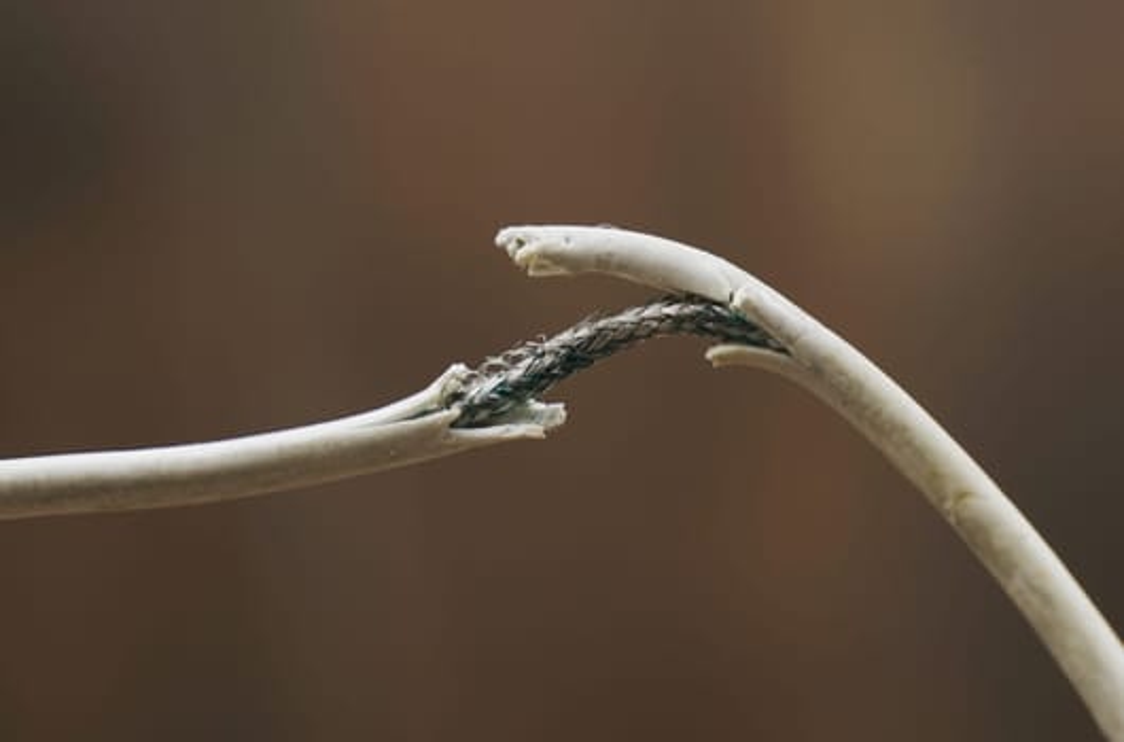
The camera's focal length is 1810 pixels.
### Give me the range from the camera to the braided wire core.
11.6 centimeters

